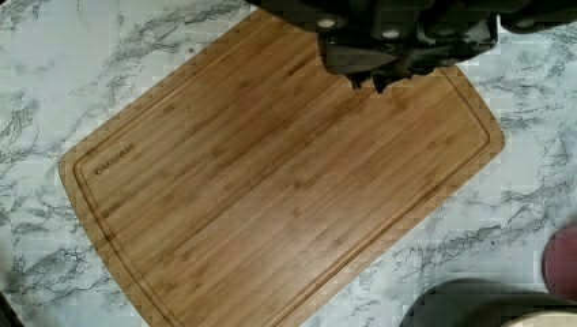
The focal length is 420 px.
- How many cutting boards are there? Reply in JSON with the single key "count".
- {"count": 1}
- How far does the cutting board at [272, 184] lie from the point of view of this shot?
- Around 0.444 m.
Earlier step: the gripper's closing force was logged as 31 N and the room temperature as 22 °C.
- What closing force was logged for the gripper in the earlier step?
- 31 N
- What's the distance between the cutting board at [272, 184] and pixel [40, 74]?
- About 0.301 m, straight-line.
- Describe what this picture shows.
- A wooden cutting board lies at an angle on a white and grey marble-patterned surface, with a dark gripper at the top and parts of round objects in the lower right corner.
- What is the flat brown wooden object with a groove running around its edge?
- A cutting board
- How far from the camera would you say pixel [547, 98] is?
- 0.473 m from the camera.
